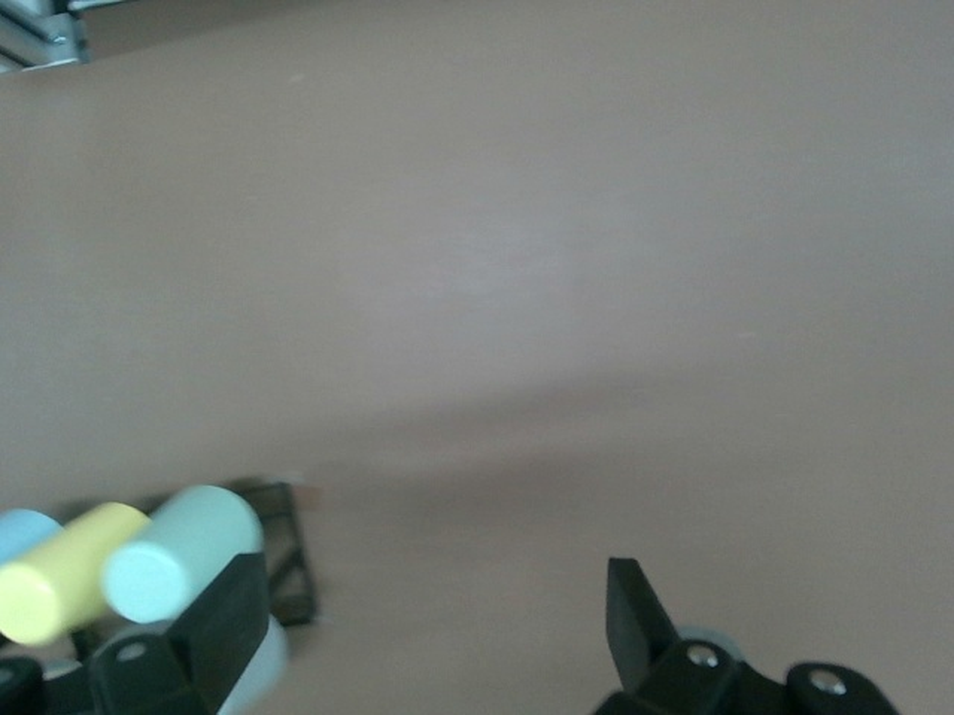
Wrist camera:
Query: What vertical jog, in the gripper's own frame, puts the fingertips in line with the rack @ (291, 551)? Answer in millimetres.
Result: 152 millimetres down
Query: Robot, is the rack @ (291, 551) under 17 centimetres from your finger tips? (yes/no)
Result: no
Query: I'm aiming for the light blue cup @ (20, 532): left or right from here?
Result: left
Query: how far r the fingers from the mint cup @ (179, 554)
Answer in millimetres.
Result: about 289 millimetres
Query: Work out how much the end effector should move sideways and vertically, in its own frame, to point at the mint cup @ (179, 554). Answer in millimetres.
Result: 184 millimetres left, then 92 millimetres down
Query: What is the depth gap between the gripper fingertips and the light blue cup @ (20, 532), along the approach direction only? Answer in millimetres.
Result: about 260 millimetres
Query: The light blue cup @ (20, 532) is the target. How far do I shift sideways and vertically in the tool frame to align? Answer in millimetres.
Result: 334 millimetres left, then 101 millimetres down
